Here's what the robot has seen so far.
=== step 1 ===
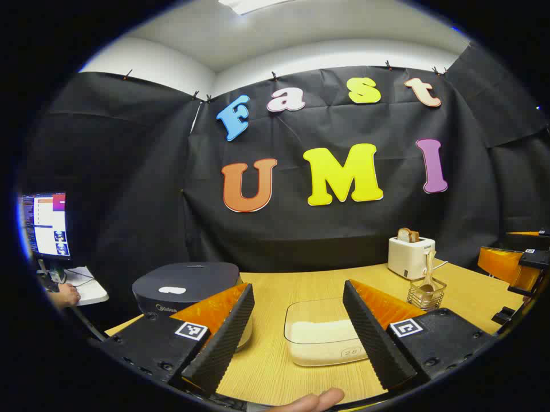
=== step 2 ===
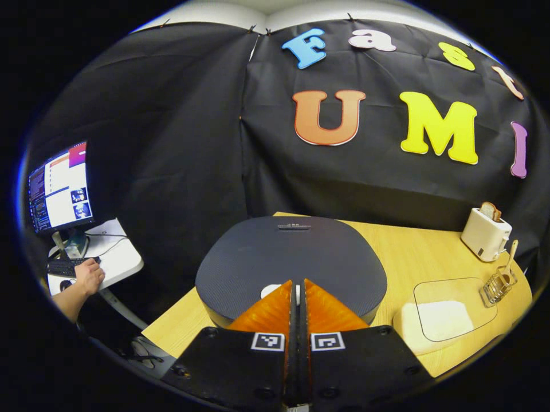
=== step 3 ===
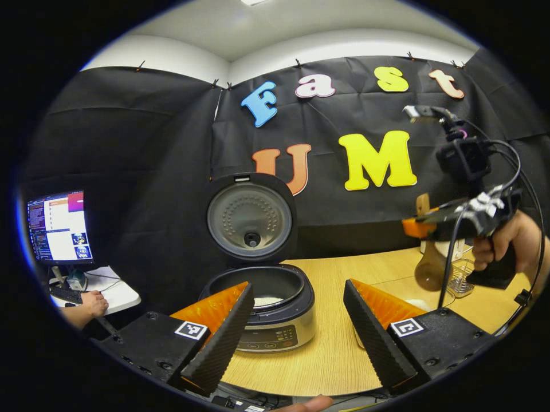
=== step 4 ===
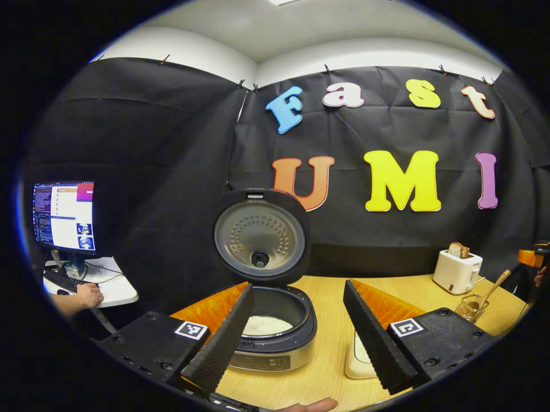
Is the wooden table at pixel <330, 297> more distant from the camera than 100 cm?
No.

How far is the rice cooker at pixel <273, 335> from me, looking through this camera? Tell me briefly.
The distance from the camera to the rice cooker at pixel <273, 335> is 21 cm.

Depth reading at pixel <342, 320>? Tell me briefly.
From where the picture was taken, pixel <342, 320> is about 39 cm away.

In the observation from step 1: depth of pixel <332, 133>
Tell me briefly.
Looking through the camera, pixel <332, 133> is about 76 cm away.

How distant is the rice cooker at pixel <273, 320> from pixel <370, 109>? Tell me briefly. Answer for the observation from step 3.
Straight-line distance, pixel <370, 109> to the rice cooker at pixel <273, 320>: 96 cm.

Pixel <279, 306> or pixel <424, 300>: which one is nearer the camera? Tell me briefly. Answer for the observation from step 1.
Of pixel <279, 306> and pixel <424, 300>, the shallower in depth is pixel <424, 300>.

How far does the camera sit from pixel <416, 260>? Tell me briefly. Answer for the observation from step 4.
The range from the camera to pixel <416, 260> is 58 cm.

